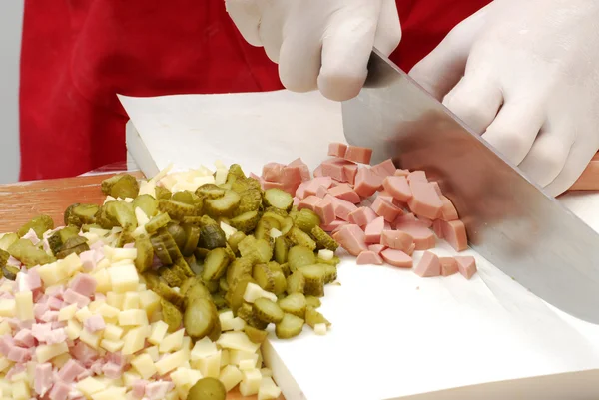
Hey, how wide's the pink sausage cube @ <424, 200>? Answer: approximately 1.5 cm
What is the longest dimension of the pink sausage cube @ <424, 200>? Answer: approximately 2.1 cm
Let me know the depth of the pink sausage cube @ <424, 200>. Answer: approximately 54.2 cm
